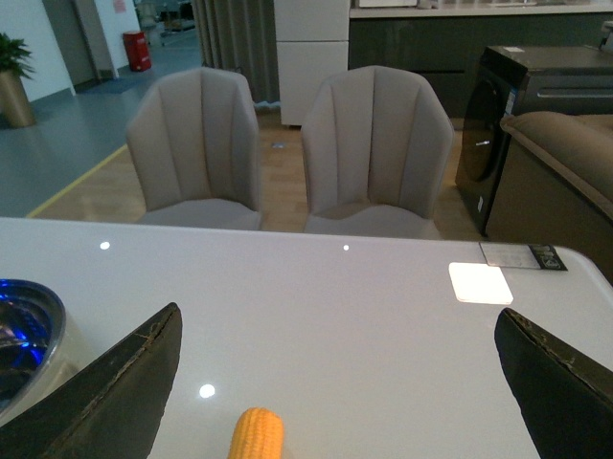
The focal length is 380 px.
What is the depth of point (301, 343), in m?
0.537
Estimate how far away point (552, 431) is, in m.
0.080
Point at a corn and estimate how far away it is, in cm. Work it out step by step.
Position in the image: (257, 436)
Endpoints: (234, 433), (283, 433)
Size in the image = 283 - 234 = 49 px
True size ≈ 4.9 cm
Distance from the camera = focal length × true size / size in the image = 380 × 4.9 / 49 = 38.0 cm
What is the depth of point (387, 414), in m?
0.444
